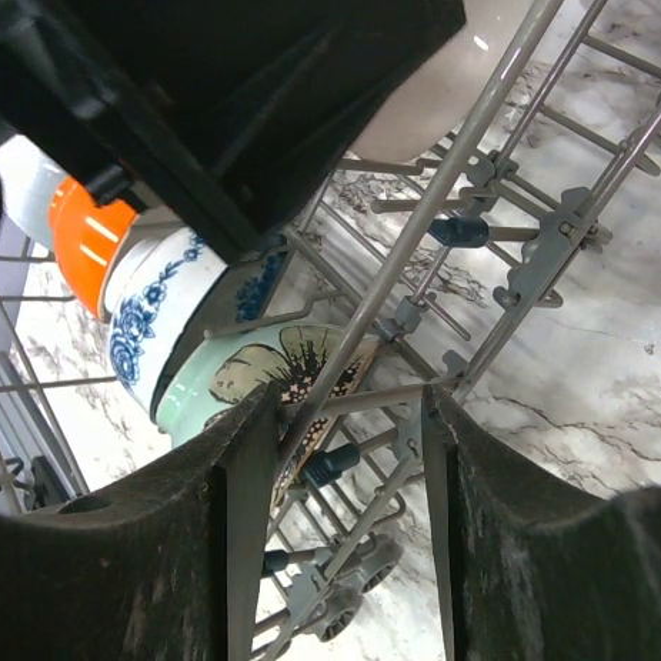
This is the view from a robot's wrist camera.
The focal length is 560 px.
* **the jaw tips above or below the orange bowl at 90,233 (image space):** below
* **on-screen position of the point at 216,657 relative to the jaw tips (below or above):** below
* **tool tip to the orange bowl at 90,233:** 21.9 centimeters
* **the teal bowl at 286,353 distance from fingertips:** 7.7 centimeters
